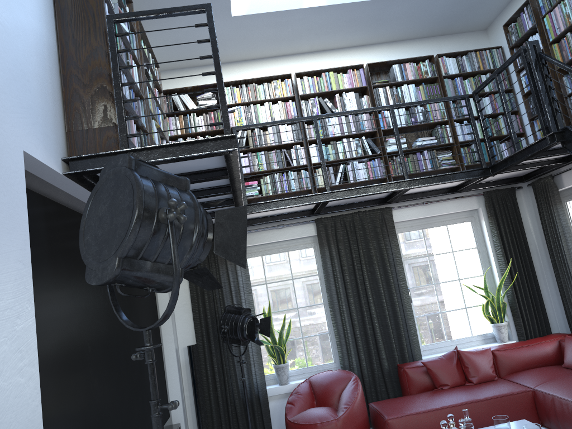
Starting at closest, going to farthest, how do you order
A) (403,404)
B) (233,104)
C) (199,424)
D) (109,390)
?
1. (109,390)
2. (403,404)
3. (199,424)
4. (233,104)

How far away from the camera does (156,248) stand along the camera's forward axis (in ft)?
4.50

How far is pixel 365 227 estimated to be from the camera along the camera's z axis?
583 cm

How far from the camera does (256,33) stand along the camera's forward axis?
5662mm

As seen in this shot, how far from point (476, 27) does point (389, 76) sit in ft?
4.38

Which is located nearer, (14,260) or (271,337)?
(14,260)

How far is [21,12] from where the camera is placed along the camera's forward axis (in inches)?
95.7

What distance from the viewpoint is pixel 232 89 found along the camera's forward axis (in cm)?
592

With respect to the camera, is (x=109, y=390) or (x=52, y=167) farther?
(x=109, y=390)

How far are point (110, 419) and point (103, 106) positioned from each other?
1.99 m

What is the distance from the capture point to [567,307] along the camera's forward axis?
557 centimetres

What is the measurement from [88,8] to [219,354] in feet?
12.7

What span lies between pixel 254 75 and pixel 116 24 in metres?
3.00

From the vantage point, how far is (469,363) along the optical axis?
5.10m

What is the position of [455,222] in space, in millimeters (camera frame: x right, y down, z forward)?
(2107, 340, 6152)

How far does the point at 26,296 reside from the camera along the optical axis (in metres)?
2.02

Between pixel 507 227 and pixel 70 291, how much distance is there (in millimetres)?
5020

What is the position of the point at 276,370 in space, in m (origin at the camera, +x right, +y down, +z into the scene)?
(-0.10, 1.95, 5.50)

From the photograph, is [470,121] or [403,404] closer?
[403,404]

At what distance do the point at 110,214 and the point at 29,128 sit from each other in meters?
1.21

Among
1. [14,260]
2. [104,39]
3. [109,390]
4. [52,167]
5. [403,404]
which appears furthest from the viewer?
[403,404]

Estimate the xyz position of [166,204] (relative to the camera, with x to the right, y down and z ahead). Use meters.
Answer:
(-0.34, 0.03, 1.40)

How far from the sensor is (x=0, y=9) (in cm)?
220
